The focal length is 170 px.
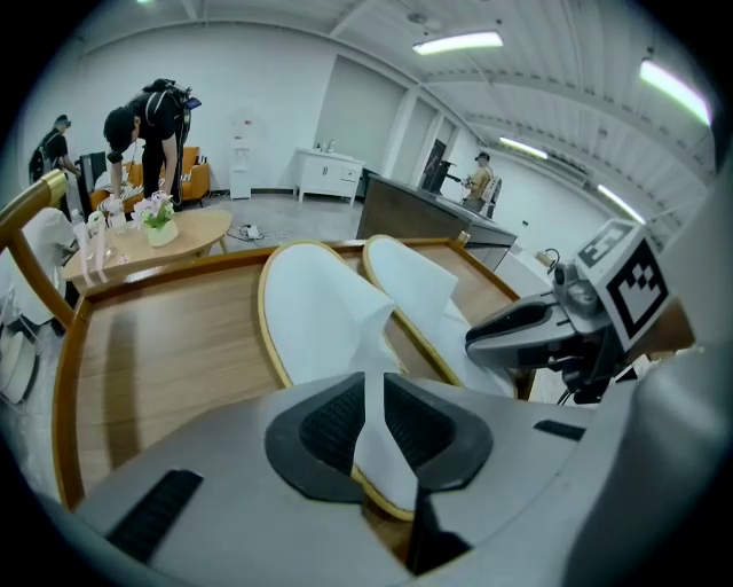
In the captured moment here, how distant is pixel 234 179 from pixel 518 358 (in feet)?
10.076

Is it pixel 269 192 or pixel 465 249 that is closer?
pixel 465 249

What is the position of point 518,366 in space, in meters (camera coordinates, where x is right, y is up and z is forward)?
(0.132, -0.067, 0.122)

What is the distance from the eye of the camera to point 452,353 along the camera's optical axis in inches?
6.54

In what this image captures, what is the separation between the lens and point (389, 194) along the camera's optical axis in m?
0.589

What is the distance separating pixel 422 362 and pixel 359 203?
11.509 feet

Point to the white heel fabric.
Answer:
[373,431]

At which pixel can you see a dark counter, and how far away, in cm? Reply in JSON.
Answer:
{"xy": [412, 201], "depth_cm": 51.9}

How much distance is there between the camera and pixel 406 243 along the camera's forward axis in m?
0.312

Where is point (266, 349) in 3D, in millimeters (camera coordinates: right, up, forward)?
(-84, -45, 121)

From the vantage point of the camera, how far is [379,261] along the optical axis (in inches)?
8.78

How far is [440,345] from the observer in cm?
17.0

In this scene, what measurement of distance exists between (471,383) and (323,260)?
186 mm

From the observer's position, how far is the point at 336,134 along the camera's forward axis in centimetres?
232.3

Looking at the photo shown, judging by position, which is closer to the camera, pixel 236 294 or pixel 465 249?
pixel 236 294

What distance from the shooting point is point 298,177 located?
233.8 cm

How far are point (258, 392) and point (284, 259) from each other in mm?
120

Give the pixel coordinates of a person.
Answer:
(143, 127)

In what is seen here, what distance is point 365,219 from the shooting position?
0.736 m

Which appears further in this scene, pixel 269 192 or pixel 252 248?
pixel 269 192
